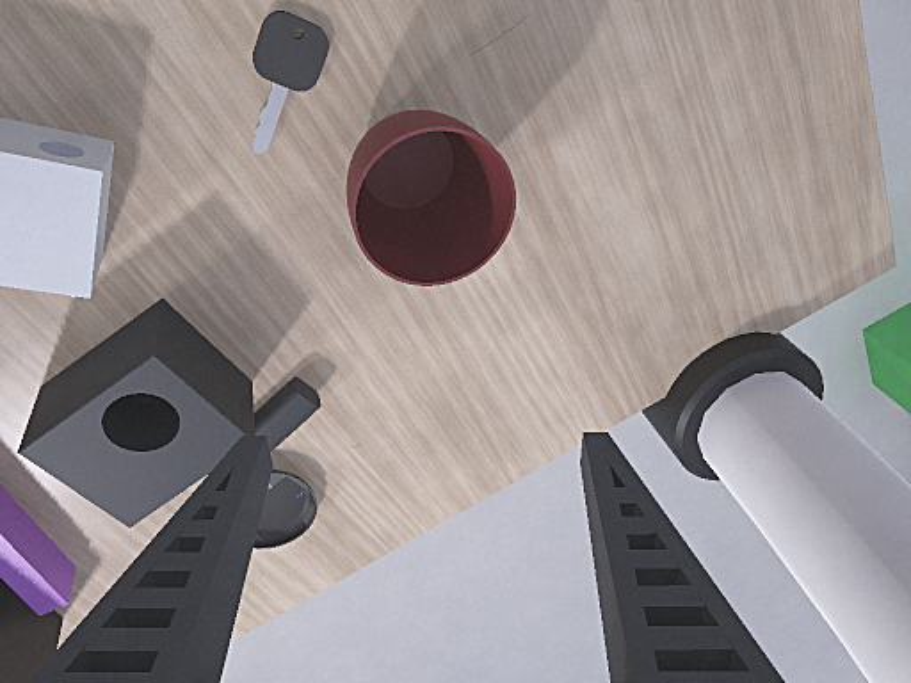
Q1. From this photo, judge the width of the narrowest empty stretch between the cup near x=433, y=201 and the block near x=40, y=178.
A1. roughly 3 inches

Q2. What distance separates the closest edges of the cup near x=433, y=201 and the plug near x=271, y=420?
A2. roughly 3 inches

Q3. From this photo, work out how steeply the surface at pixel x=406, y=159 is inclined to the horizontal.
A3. roughly 0°

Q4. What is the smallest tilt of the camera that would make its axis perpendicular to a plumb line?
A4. roughly 55°

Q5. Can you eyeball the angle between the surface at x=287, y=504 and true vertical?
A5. roughly 90°

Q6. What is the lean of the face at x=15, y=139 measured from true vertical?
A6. roughly 0°

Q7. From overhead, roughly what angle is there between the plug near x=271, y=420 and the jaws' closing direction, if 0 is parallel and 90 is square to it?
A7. roughly 39°

